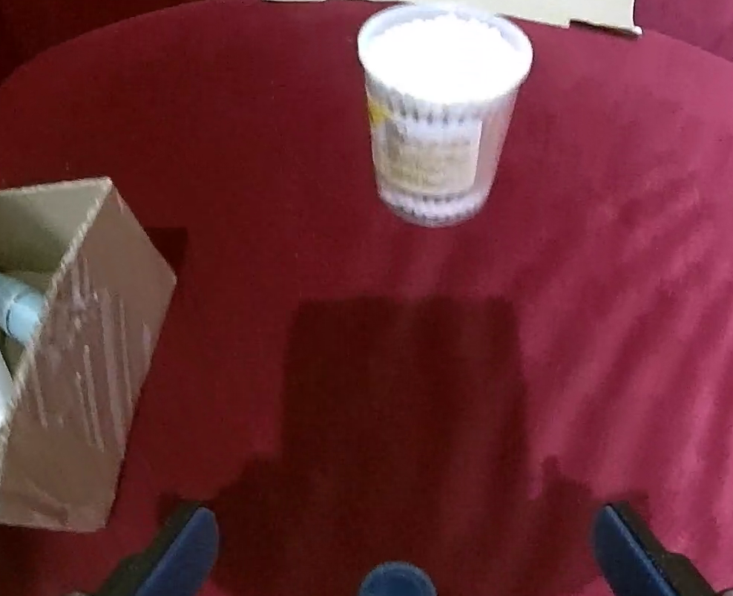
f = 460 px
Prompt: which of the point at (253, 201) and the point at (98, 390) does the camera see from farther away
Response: The point at (253, 201)

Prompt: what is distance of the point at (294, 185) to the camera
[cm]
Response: 21.7cm

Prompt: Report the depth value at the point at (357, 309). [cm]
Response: 18.4cm

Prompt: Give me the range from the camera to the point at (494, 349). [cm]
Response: 17.2cm

